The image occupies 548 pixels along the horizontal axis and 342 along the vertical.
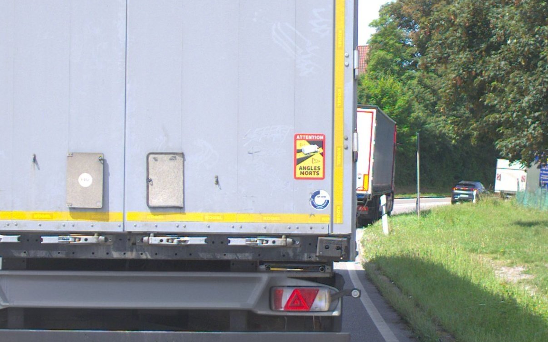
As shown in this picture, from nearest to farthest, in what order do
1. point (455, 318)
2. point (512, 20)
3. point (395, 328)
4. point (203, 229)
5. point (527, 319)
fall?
point (203, 229), point (527, 319), point (455, 318), point (395, 328), point (512, 20)

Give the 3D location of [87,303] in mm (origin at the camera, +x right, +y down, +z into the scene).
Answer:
(-1055, 743, 8742)

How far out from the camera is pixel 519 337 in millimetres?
12197

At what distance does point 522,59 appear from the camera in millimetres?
36541

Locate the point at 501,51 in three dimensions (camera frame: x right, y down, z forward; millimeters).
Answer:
(6342, -3301, 43580)

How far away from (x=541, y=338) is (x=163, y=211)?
4230 mm

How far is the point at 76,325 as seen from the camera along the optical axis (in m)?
9.52

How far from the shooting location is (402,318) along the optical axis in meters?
16.5

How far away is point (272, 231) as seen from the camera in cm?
857

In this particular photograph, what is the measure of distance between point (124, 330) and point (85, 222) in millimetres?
989

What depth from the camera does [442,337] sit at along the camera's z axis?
43.0 ft

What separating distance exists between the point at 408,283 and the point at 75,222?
1131 cm

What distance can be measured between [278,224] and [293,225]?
0.08 meters

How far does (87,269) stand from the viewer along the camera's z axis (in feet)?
36.1

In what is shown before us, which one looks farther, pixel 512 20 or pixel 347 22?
pixel 512 20

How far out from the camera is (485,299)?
15.9 m

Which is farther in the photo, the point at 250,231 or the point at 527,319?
the point at 527,319

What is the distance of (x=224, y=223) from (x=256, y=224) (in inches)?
6.9

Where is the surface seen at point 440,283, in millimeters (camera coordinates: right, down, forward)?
(1951, 1315, 18273)

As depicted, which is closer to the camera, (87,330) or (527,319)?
(87,330)

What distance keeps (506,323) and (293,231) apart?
4893 millimetres

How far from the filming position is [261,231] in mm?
8590

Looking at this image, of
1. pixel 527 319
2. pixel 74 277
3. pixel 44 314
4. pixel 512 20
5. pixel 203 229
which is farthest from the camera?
pixel 512 20
